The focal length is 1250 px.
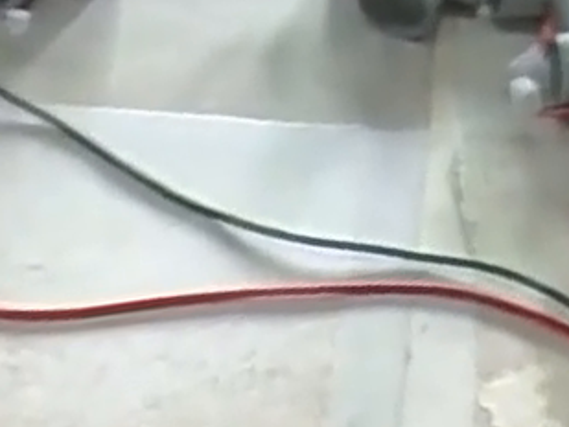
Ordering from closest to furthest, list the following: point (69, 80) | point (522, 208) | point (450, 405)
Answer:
point (450, 405) < point (522, 208) < point (69, 80)

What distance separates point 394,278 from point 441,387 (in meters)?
0.051

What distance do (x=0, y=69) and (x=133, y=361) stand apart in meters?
0.169

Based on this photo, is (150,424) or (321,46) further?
(321,46)

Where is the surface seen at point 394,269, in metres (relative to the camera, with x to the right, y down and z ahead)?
(0.041, 0.021, 0.468)

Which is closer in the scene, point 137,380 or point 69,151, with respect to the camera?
point 137,380

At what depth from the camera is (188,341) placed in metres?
0.453

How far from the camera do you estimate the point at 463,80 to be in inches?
20.89

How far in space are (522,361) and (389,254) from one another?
67 mm

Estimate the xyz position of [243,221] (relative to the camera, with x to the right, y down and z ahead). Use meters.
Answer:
(-0.016, 0.003, 0.486)

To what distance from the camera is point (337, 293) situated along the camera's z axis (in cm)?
46.3

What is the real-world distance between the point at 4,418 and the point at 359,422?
12.1 centimetres

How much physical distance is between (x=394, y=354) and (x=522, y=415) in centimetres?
4.9

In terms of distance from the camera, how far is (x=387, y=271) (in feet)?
1.535

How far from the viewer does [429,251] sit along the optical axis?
18.48 inches

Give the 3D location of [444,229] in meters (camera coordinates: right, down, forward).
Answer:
(0.061, 0.006, 0.474)

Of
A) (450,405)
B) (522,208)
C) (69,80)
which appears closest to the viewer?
(450,405)

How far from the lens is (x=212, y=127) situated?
1.697ft

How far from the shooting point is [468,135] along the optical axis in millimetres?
507

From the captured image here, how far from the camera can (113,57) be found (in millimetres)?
547

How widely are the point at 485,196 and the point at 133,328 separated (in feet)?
0.472

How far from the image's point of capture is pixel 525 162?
49.8 cm

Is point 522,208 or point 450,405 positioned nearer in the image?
point 450,405
